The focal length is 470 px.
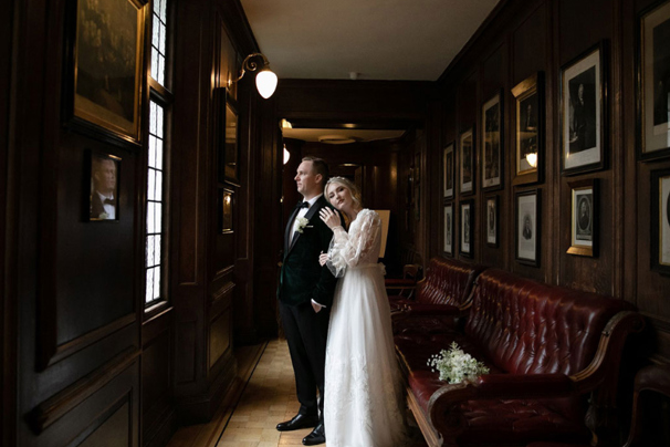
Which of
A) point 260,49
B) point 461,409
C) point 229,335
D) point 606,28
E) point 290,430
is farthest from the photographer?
point 260,49

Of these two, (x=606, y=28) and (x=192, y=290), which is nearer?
(x=606, y=28)

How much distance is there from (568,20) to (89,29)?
2.99 metres

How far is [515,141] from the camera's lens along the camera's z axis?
13.2 ft

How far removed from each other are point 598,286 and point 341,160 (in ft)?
27.4

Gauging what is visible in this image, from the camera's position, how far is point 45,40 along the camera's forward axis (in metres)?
1.43

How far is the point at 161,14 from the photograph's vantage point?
3263 millimetres

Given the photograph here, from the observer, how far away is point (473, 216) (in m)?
5.12

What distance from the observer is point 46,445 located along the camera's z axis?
1.45m

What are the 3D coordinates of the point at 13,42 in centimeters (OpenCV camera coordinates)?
(-90, -50, 129)

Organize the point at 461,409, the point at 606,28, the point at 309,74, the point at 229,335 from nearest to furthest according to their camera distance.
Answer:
the point at 461,409 < the point at 606,28 < the point at 229,335 < the point at 309,74

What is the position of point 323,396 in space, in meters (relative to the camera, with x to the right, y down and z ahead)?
(-0.08, 1.18, 3.19)

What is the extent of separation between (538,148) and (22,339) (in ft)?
11.2

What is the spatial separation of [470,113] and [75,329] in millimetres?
4752

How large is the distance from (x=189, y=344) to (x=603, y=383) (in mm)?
2610

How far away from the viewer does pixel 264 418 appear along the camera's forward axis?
354 cm

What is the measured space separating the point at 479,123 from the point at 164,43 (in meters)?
3.20

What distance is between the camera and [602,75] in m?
2.80

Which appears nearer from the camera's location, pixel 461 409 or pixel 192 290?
pixel 461 409

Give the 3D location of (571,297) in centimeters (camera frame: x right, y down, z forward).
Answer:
(133, 42, 272)

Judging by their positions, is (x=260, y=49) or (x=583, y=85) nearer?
(x=583, y=85)

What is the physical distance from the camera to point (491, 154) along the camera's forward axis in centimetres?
460

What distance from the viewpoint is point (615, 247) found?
2.66m
